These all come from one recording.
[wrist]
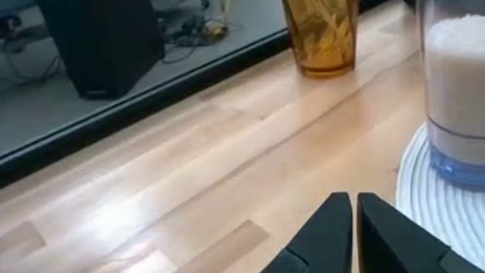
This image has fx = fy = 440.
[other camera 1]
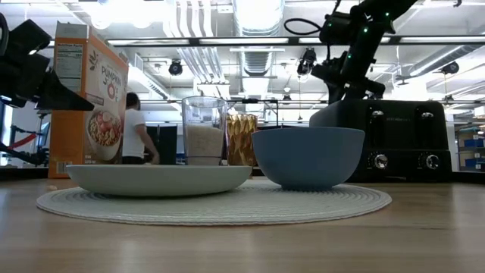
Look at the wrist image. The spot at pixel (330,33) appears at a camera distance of 41.5cm.
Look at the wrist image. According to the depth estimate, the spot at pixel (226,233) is 28.5cm from the camera.
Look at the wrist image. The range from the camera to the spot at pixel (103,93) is 249.3cm.
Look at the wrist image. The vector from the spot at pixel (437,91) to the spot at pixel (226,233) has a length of 15.7cm.
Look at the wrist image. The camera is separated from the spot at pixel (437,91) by 24.4cm.
